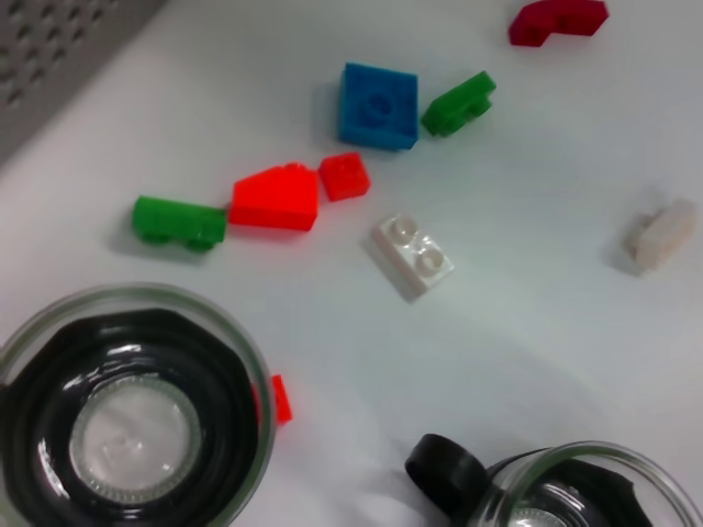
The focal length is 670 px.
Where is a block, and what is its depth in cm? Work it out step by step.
Pixel: (379, 104)
Edge pixels: (374, 148), (385, 69)
Size in the image = sqrt((385 - 374)^2 + (148 - 69)^2) = 80 px
Actual size ≈ 3.4 cm
Distance = focal length * actual size / size in the image = 670 * 3.4 / 80 = 28.5 cm
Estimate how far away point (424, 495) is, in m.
0.233
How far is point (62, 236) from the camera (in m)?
0.234
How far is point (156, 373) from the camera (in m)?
0.216
